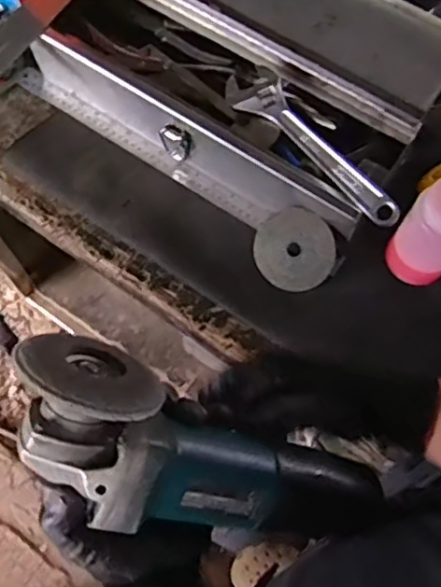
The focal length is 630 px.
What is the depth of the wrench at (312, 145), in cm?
67.7
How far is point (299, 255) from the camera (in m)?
0.676
